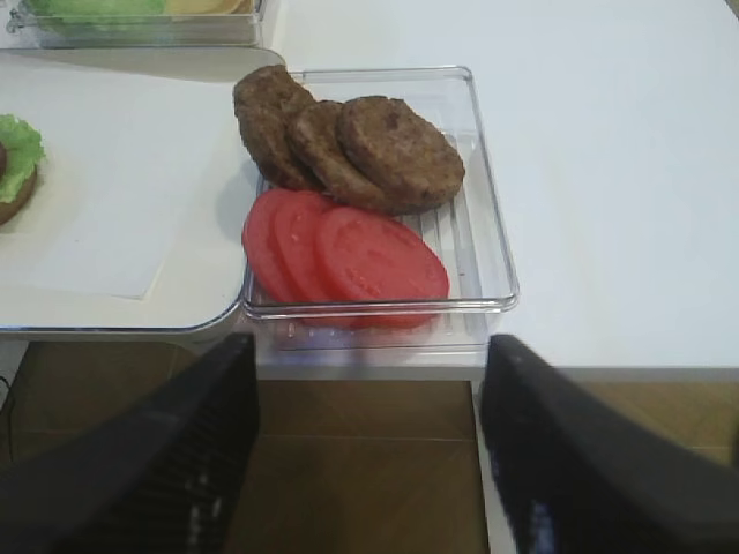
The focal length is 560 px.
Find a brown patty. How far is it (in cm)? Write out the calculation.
Location: (404, 155)
Opposite edges: (344, 104), (453, 195)
Size in pixels = √((453 - 344)² + (195 - 104)²) = 142 px
Physical size ≈ 8.6 cm
Distance from the camera = focal length · physical size / size in pixels = 560 · 8.6 / 142 = 33.9 cm
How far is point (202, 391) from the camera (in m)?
0.091
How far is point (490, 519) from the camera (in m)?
1.053
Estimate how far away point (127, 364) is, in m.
1.234
